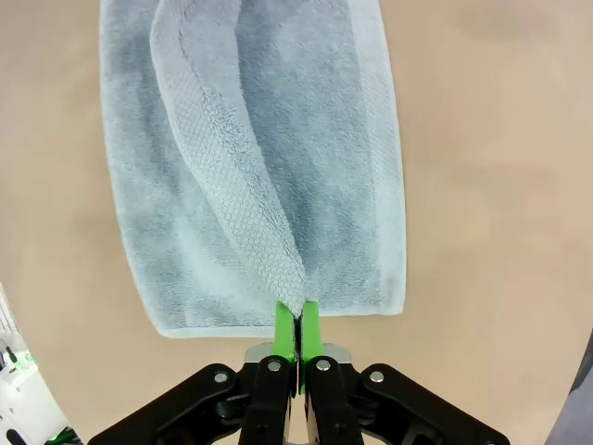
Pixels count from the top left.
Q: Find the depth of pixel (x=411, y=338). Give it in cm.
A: About 22.2 centimetres
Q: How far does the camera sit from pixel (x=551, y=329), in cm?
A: About 21.0 centimetres
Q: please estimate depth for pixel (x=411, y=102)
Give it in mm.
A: About 179 millimetres
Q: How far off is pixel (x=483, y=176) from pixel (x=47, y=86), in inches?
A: About 12.7 inches
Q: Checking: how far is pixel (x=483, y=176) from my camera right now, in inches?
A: About 7.3 inches
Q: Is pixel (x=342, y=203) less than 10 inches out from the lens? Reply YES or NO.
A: YES
